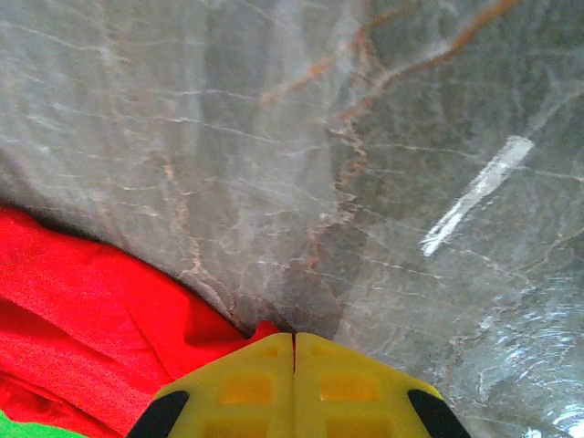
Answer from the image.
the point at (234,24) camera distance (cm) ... 7.1
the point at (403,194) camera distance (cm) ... 8.4
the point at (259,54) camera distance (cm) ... 7.3
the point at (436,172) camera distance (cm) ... 7.7
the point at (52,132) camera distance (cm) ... 11.5
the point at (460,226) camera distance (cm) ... 8.4
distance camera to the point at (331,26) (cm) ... 6.5
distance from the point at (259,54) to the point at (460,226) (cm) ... 6.0
